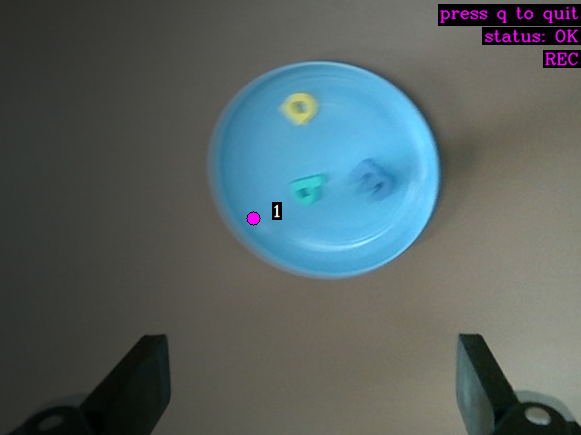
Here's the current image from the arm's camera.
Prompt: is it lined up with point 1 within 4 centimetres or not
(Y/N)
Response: N

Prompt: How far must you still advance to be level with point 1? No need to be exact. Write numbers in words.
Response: Twenty-nine centimetres

